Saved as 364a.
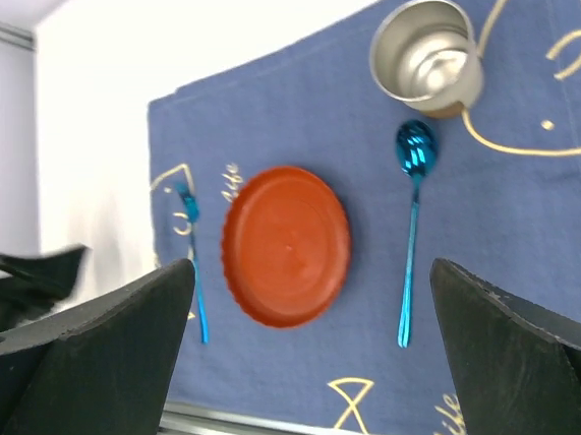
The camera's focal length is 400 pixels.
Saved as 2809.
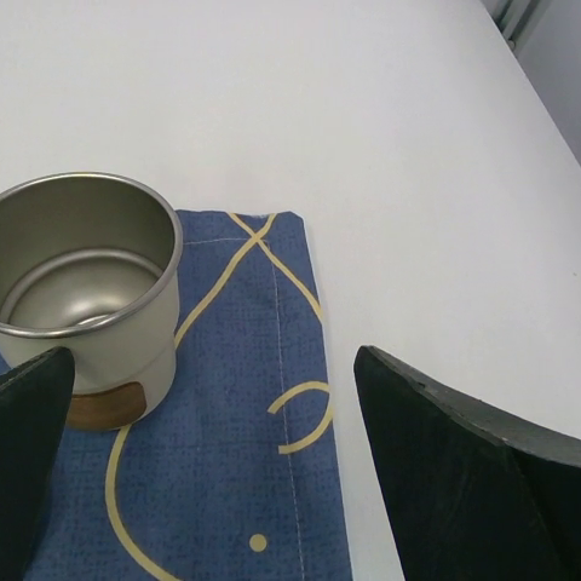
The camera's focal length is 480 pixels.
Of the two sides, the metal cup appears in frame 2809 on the left.
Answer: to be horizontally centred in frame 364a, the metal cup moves left.
